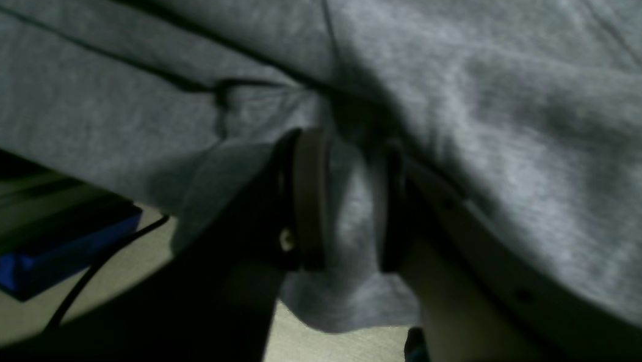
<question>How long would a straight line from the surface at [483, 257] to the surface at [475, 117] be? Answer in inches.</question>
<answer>2.0 inches</answer>
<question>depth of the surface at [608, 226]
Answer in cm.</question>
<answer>9.4 centimetres</answer>
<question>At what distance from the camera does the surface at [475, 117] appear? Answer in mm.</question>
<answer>96 millimetres</answer>
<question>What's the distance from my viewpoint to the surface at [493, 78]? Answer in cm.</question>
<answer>9.5 centimetres</answer>
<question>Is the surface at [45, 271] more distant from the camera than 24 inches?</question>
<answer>No</answer>
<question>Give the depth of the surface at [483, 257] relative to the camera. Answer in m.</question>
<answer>0.062 metres</answer>
